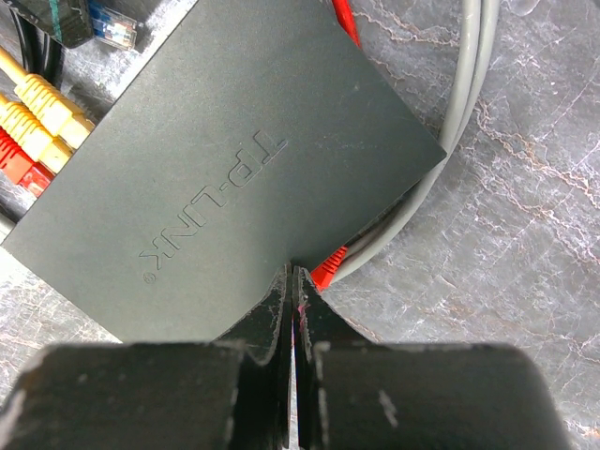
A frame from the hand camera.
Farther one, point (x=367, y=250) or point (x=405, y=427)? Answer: point (x=367, y=250)
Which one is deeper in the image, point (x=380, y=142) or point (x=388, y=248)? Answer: point (x=388, y=248)
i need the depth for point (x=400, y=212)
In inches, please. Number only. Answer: 6.7
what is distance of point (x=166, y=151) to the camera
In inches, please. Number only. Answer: 5.5
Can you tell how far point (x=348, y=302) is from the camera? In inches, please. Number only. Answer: 7.6
